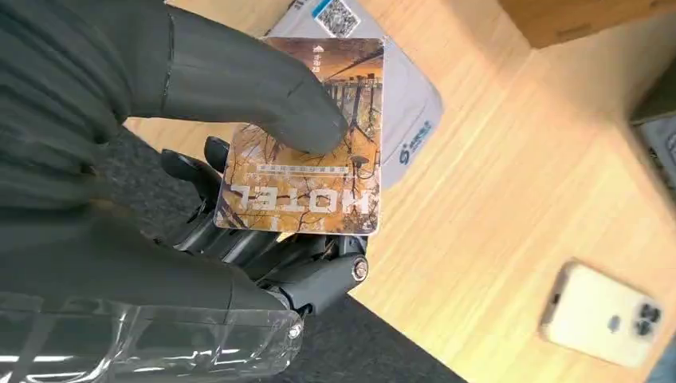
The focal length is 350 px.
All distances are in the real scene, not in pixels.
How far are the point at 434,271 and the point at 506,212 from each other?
8.1 centimetres

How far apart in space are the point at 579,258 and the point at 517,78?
18.1 centimetres

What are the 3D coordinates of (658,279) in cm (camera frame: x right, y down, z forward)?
(34.3, 9.2, 36.6)

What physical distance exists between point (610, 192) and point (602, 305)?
106mm

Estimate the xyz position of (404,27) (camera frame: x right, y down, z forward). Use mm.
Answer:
(45, -114, 236)

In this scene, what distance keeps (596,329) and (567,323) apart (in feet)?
0.13

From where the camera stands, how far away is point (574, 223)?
1.028 ft

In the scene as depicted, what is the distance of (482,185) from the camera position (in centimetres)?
27.5

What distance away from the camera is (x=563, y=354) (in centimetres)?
33.2

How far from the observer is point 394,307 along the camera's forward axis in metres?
0.26

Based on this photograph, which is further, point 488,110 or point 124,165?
point 124,165

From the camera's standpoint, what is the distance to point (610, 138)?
1.033ft

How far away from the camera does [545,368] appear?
326 mm

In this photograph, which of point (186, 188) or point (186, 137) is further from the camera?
point (186, 188)

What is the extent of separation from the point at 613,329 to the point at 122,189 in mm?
978

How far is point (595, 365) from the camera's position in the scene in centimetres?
34.8

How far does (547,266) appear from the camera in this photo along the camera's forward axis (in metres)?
0.31

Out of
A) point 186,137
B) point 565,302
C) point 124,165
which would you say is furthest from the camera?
point 124,165

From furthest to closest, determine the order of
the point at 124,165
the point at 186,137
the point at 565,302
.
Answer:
the point at 124,165 → the point at 565,302 → the point at 186,137

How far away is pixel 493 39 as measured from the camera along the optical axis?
261 mm

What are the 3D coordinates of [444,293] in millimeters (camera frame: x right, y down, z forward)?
(85, 79, 275)

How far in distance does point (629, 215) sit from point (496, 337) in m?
0.19
